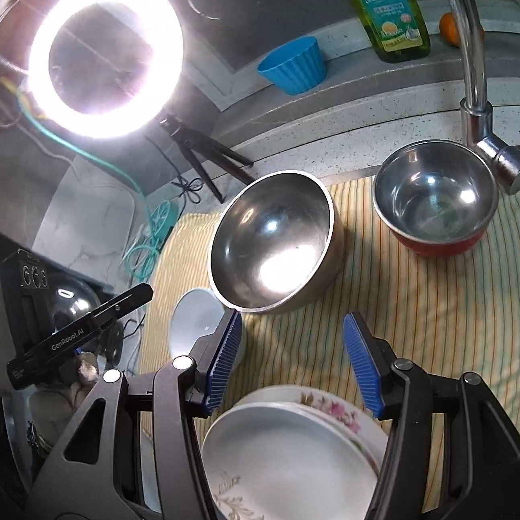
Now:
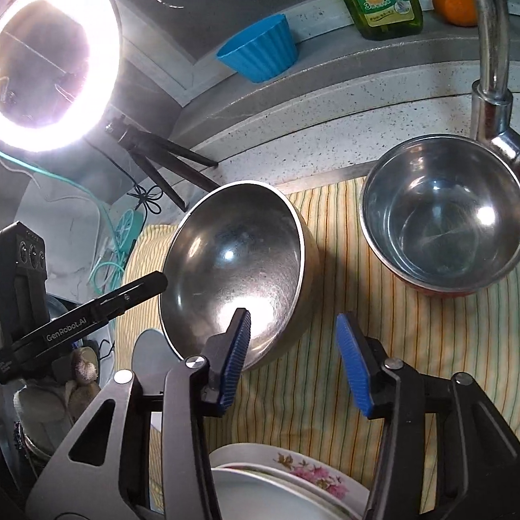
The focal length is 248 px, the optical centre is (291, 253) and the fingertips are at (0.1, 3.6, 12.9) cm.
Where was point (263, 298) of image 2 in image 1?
[293, 263]
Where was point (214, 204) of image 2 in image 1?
[261, 187]
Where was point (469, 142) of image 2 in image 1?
[455, 145]
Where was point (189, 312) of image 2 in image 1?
[235, 271]
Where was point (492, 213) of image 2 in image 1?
[473, 198]
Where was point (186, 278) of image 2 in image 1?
[235, 242]
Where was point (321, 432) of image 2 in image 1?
[339, 376]
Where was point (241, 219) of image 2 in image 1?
[283, 200]
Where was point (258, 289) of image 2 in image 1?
[290, 256]
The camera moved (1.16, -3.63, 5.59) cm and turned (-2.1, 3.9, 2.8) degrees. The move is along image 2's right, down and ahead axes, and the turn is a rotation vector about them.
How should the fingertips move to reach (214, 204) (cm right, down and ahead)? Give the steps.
In image 1: (261, 187)
Lens distortion: too large to triangulate
Depth by eye ≈ 20.1 cm
Right of the camera ≈ -6.5 cm
Down from the camera ≈ -4.2 cm
Offset = (right, down, depth) − fingertips = (-6.5, -4.2, 20.1) − (0.1, 3.6, 12.9) = (-6.6, -7.8, 7.2) cm
Between the fingers? no
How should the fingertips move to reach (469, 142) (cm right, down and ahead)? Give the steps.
In image 1: (455, 145)
Lens distortion: large, but it has little effect on this depth
With the camera's turn undone = (455, 145) rotated by (2.1, -3.9, -2.8) degrees = (429, 131)
Shift in x = 429 − 469 = -40 px
Pixels from centre = 429 − 291 = 138 px
Depth = (focal length × move right − pixels from centre × move ahead) ÷ shift = (248 × 1.16 − 138 × 5.59) ÷ (-40) = (287.68 − 771.42) ÷ (-40) = -483.74 ÷ (-40) = 12.1 cm
Right of the camera ≈ 11.9 cm
Down from the camera ≈ -7.4 cm
Offset = (right, down, depth) − fingertips = (11.9, -7.4, 12.1) − (0.1, 3.6, 12.9) = (11.8, -11.0, -0.8) cm
Between the fingers? no
